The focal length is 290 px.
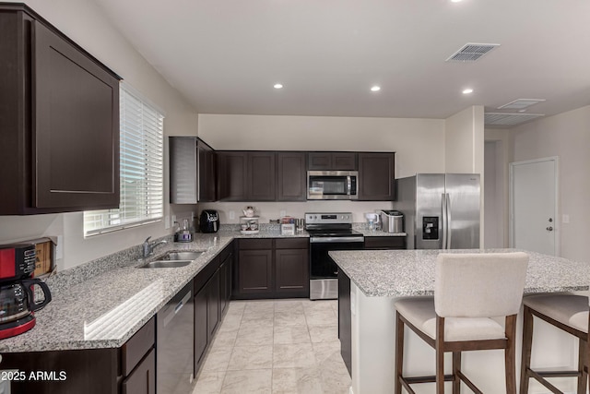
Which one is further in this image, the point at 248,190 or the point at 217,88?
the point at 248,190

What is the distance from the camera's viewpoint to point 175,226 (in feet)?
11.3

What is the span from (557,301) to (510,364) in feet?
1.96

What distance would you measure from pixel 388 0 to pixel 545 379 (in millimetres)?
2618

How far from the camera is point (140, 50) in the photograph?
255 centimetres

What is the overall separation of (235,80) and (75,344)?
280cm

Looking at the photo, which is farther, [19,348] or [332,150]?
[332,150]

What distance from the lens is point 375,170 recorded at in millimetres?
4391

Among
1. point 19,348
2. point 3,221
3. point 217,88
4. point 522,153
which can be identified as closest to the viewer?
point 19,348

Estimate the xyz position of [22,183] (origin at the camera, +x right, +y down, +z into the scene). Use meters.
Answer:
(-0.96, -0.05, 1.03)

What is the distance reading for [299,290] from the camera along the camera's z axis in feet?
13.1

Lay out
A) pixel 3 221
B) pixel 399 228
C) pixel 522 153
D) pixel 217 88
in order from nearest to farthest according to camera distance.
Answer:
pixel 3 221 → pixel 217 88 → pixel 399 228 → pixel 522 153

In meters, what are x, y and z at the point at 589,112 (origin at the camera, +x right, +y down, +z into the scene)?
(4.03, -1.16, 4.00)

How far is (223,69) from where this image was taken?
2916mm

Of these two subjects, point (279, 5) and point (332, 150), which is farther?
point (332, 150)

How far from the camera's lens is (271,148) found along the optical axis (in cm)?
462

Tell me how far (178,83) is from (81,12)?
145 cm

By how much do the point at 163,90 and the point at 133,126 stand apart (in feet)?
2.81

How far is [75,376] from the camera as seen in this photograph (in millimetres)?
1101

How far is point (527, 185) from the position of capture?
16.1 feet

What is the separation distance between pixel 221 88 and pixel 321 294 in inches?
115

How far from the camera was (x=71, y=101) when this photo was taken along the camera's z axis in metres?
1.25

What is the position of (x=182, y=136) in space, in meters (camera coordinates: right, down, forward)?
(-1.37, -0.74, 3.55)
